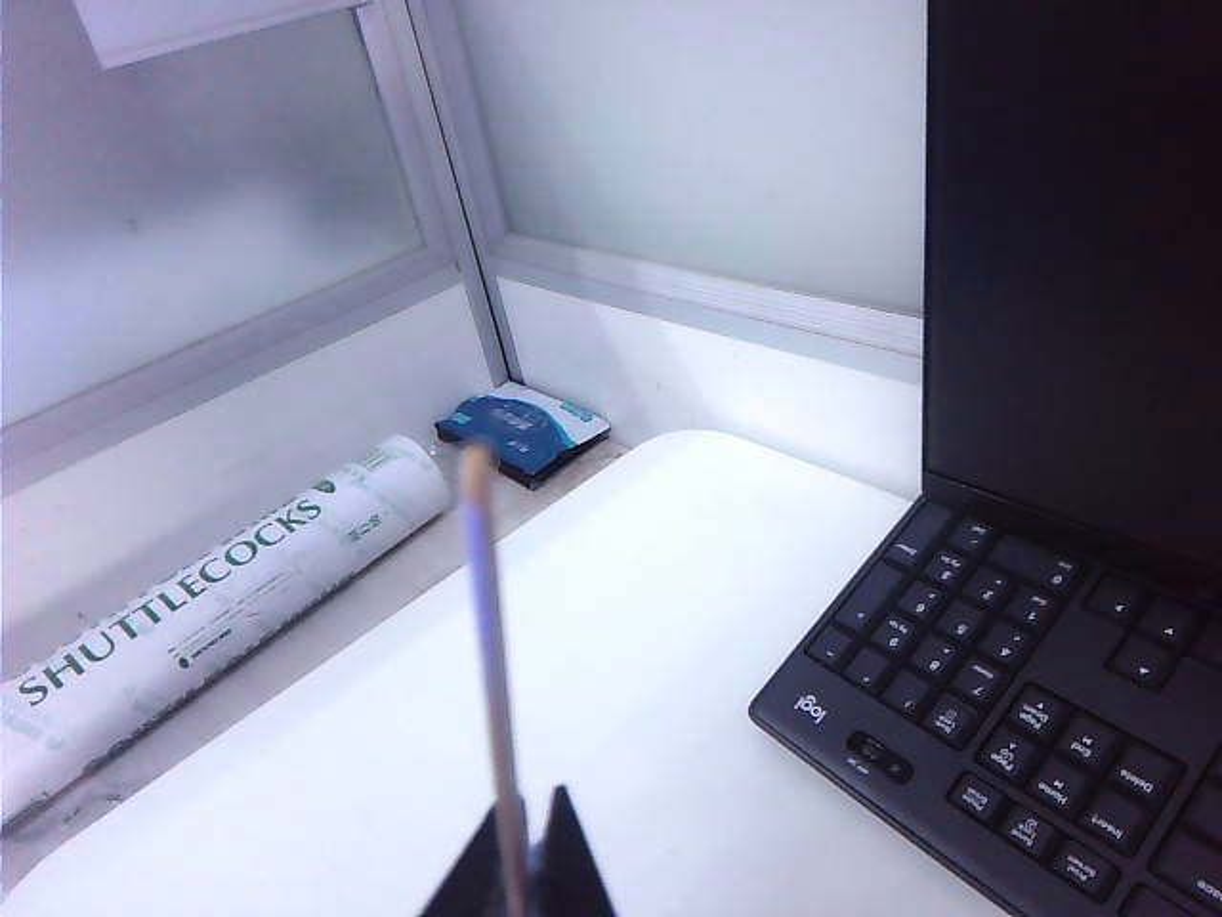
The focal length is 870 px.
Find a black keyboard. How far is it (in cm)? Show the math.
Position in the image: (999, 688)
Edge pixels: (962, 873), (1084, 558)
Apparent size = sqrt((1084 - 962)^2 + (873 - 558)^2) = 338 px
Real size: about 13.7 cm
Distance = focal length * real size / apparent size = 870 * 13.7 / 338 = 35.3 cm
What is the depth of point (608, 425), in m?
0.71
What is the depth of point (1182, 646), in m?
0.32
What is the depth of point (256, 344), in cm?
62.3
